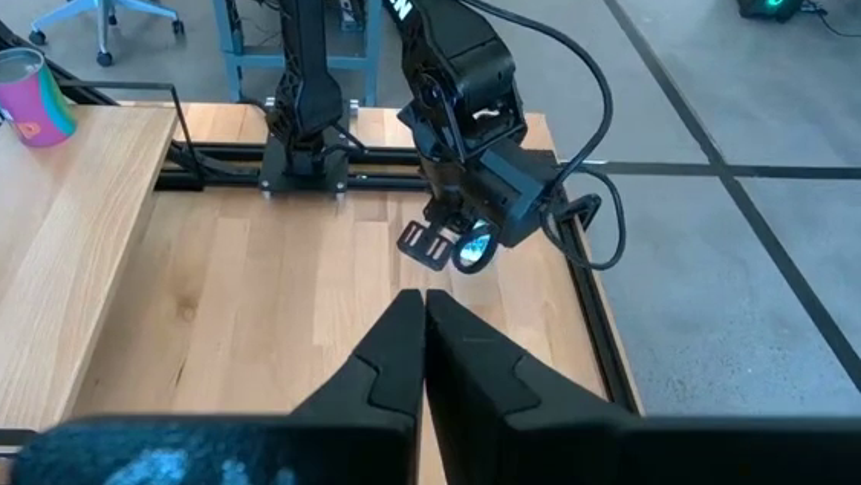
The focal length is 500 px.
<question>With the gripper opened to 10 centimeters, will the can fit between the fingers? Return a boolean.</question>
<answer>true</answer>
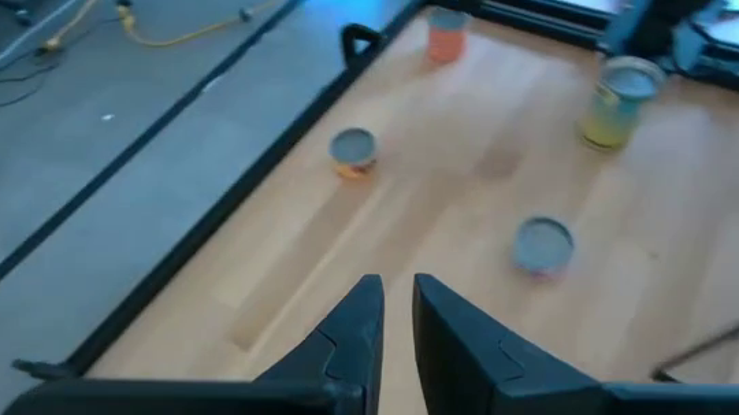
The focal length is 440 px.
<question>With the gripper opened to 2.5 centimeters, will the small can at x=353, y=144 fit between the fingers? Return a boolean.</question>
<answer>false</answer>
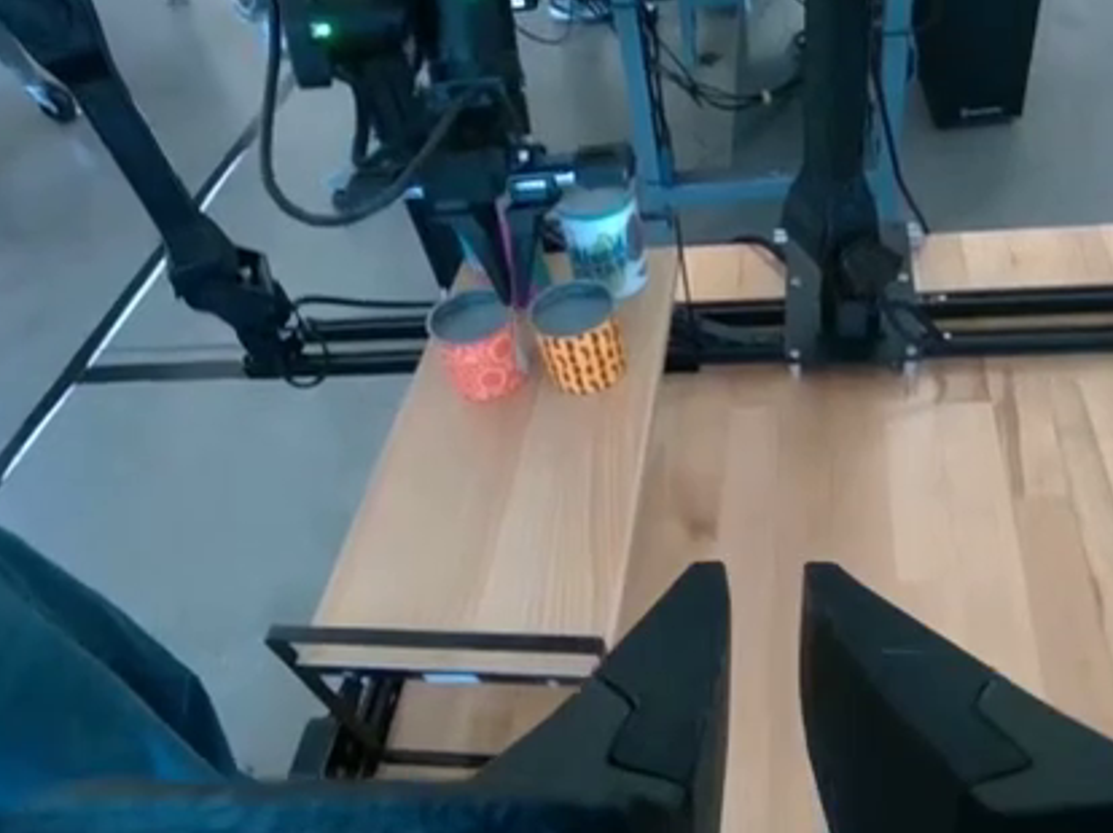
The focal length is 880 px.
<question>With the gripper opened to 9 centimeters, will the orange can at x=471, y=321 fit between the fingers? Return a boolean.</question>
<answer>true</answer>
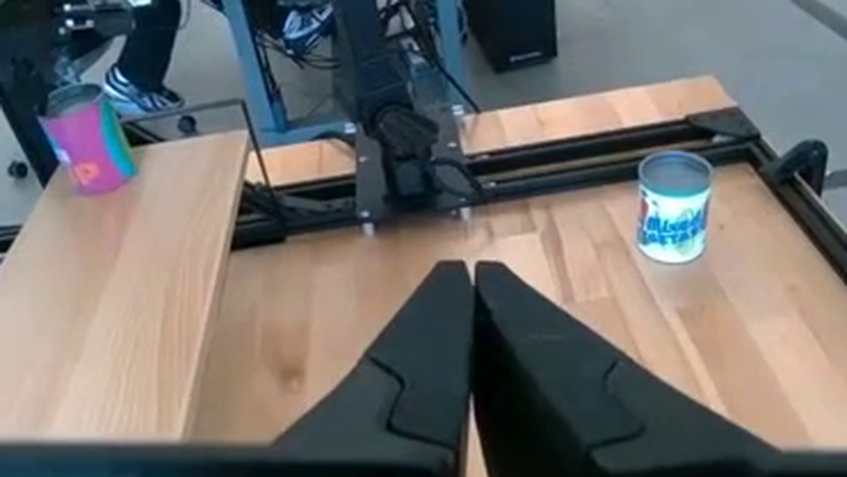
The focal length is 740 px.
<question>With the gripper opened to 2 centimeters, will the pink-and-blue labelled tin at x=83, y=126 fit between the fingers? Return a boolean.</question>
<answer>false</answer>
